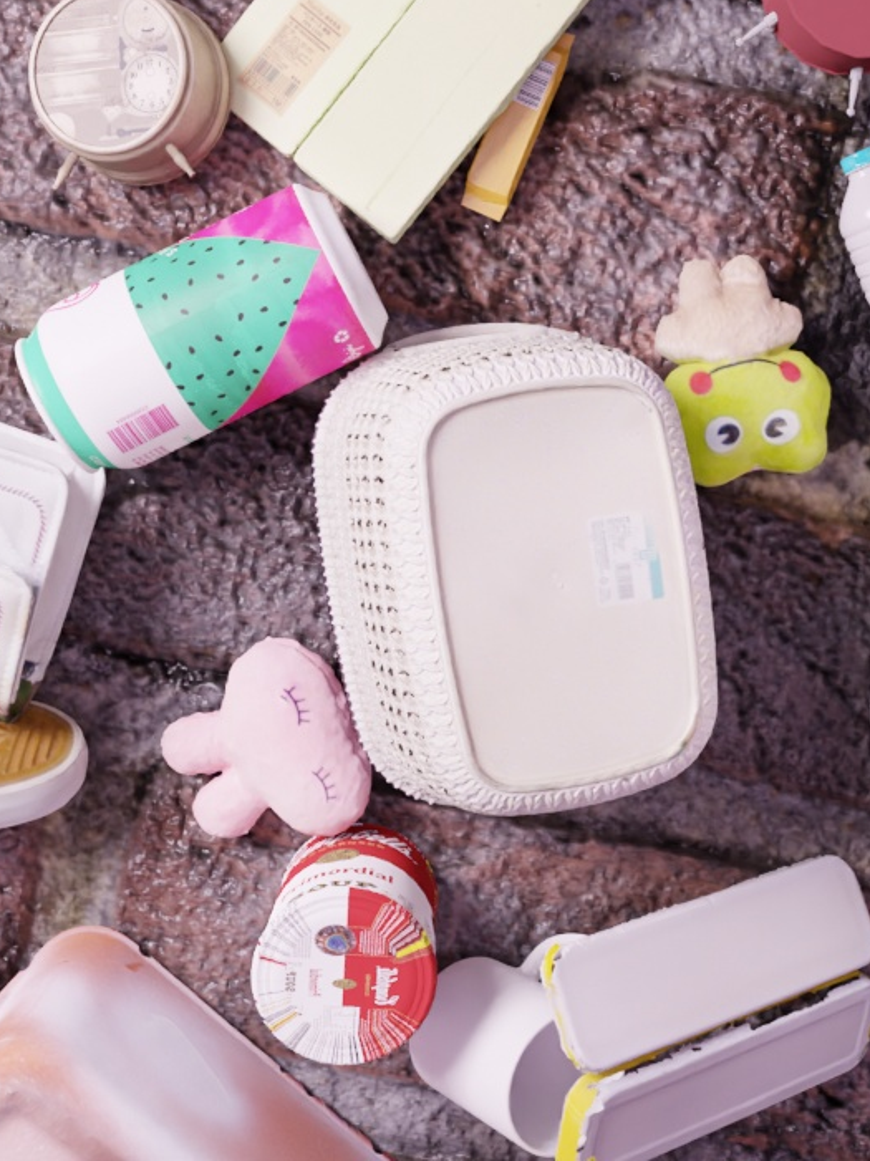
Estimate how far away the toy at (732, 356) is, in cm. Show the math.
Opposite edges: (739, 254), (739, 477)
True span: about 11.5 cm
Span in pixels = 477 - 254 = 223 px
Focal length: about 1520 px
Depth = focal length * true span / span in pixels = 1520 * 11.5 / 223 = 78.4 cm
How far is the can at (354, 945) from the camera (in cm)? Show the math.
Opposite edges: (350, 827), (348, 1065)
True span: about 12.1 cm
Span in pixels = sqrt((350 - 348)^2 + (1065 - 827)^2) = 238 px
Depth = focal length * true span / span in pixels = 1520 * 12.1 / 238 = 77.3 cm
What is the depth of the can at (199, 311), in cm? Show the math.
Opposite edges: (40, 416), (359, 256)
True span: about 17.5 cm
Span in pixels = sqrt((359 - 40)^2 + (416 - 256)^2) = 357 px
Depth = focal length * true span / span in pixels = 1520 * 17.5 / 357 = 74.5 cm
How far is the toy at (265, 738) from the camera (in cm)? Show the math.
Opposite edges: (161, 752), (365, 754)
True span: about 10.6 cm
Span in pixels = sqrt((365 - 161)^2 + (754 - 752)^2) = 204 px
Depth = focal length * true span / span in pixels = 1520 * 10.6 / 204 = 79.0 cm
